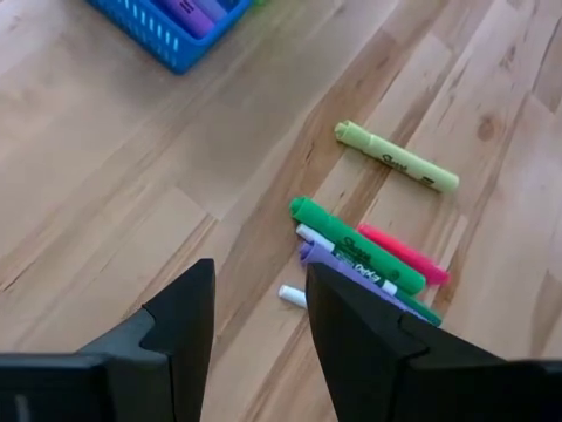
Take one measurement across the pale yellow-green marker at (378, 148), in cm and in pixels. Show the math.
True size ≈ 12.1 cm
Opposite edges: (336, 127), (456, 188)
Size in the image = sqrt((456 - 336)^2 + (188 - 127)^2) = 135 px
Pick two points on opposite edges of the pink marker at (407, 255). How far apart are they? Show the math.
True size ≈ 8.4 cm
Opposite edges: (365, 224), (445, 283)
Size in the image = sqrt((445 - 365)^2 + (283 - 224)^2) = 99 px
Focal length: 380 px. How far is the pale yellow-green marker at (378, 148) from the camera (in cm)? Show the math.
Distance = focal length * true size / size in the image = 380 * 12.1 / 135 = 34.1 cm
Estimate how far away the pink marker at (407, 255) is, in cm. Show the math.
Distance = focal length * true size / size in the image = 380 * 8.4 / 99 = 32.2 cm
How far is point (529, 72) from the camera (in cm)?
44.4
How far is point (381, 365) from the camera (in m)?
0.07
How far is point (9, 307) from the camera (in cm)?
22.0
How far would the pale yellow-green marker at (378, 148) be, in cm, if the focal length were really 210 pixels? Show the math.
Distance = focal length * true size / size in the image = 210 * 12.1 / 135 = 18.8 cm
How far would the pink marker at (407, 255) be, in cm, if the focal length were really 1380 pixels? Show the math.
Distance = focal length * true size / size in the image = 1380 * 8.4 / 99 = 117.1 cm
